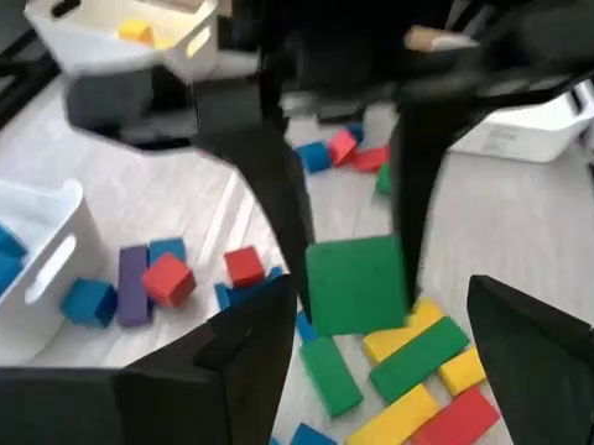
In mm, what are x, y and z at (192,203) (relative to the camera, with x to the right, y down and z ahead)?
(-112, -21, 447)

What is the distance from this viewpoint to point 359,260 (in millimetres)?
128

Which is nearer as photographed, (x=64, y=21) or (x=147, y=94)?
(x=147, y=94)

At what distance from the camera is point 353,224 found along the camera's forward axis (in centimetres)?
43.3

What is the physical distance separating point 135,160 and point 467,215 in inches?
15.27

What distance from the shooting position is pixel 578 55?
0.113 m

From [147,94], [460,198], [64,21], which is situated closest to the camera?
[147,94]

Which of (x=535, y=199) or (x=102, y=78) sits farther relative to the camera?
(x=535, y=199)

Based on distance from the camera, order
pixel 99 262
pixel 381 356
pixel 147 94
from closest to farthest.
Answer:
pixel 147 94, pixel 381 356, pixel 99 262

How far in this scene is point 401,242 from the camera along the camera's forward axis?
137 millimetres

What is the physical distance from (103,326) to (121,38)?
1.141 feet

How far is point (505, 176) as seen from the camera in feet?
1.582

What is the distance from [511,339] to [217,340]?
5.9 cm

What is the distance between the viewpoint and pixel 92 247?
372 millimetres

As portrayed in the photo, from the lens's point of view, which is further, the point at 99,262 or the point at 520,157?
the point at 520,157

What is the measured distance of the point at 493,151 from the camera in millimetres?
492

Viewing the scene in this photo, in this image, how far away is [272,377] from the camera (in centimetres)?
8.5

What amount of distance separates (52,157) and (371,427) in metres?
0.445

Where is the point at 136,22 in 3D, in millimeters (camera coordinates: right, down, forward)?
(-204, -256, 534)

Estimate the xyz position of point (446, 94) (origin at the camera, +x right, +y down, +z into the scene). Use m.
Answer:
(0.048, -0.041, 0.124)

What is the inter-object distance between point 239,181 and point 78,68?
286mm

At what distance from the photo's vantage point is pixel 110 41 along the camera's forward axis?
497 mm

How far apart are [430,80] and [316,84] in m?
0.039
